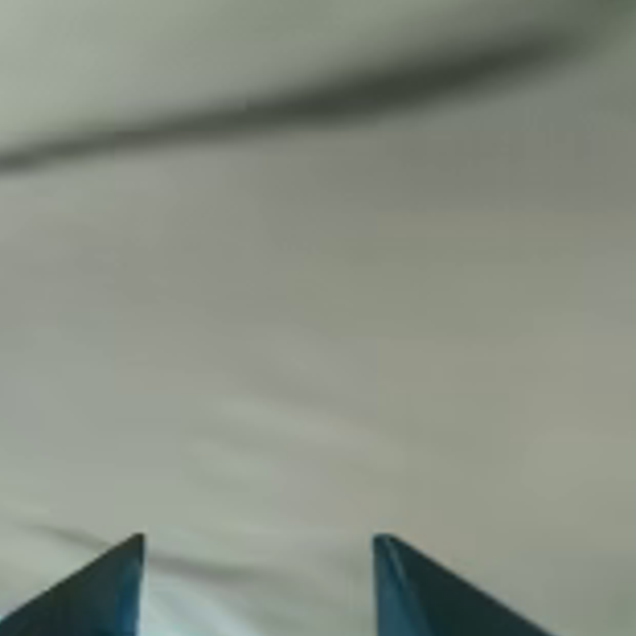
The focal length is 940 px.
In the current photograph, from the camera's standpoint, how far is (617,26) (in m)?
0.230

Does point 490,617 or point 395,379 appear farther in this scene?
point 395,379

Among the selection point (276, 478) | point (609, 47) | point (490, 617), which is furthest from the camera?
point (276, 478)

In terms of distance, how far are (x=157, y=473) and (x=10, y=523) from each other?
11.0 centimetres

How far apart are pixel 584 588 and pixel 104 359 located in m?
0.190

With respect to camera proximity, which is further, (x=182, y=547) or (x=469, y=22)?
(x=182, y=547)

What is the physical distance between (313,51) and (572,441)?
13.1 cm

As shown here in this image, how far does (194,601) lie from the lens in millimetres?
364

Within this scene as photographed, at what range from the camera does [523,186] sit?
25.2 cm

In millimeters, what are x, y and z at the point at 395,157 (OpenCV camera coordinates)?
(22, -45, 270)

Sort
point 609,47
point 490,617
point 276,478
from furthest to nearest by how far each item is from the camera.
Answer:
point 276,478 > point 609,47 > point 490,617

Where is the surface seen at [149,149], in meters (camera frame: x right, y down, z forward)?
(-0.057, -0.057, 0.321)

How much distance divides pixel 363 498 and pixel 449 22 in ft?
0.479

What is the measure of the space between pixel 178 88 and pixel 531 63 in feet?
0.385

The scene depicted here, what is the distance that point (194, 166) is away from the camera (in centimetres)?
31.2

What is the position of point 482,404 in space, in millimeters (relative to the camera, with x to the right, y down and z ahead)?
(47, 25, 272)

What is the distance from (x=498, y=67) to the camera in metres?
0.247

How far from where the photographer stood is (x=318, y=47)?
27.4 centimetres

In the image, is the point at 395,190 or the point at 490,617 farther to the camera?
the point at 395,190

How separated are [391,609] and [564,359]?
0.105 meters

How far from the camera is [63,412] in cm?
37.8

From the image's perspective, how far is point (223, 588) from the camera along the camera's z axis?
353mm

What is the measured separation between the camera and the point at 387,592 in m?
0.178
